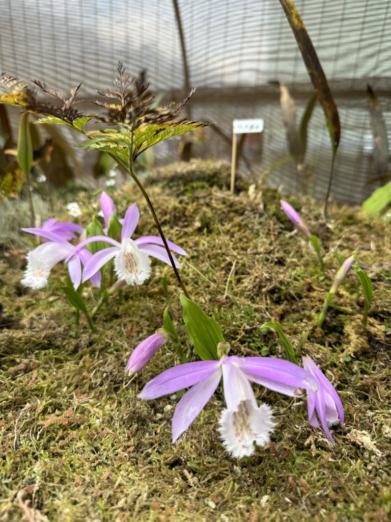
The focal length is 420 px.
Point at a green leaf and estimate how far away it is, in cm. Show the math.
Pixel: (160, 134)
Opposite edges: (133, 143), (205, 124)
Apparent size = √((205 - 133)² + (143 - 124)²) = 74 px
Actual size ≈ 3.7 cm
Distance = focal length × actual size / apparent size = 420 × 3.7 / 74 = 21.0 cm
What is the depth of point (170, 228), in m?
0.399
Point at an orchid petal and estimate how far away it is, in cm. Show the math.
Pixel: (178, 378)
Opposite edges: (138, 395), (219, 362)
Apparent size = √((219 - 138)² + (395 - 362)²) = 87 px
Actual size ≈ 4.1 cm
Distance = focal length × actual size / apparent size = 420 × 4.1 / 87 = 19.8 cm
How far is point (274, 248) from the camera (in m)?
0.368
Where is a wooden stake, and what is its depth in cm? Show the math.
Pixel: (233, 163)
Opposite edges: (232, 193), (234, 132)
Apparent size = √((234 - 232)² + (193 - 132)²) = 61 px
Actual size ≈ 5.9 cm
Distance = focal length × actual size / apparent size = 420 × 5.9 / 61 = 40.6 cm
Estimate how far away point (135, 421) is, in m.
0.242
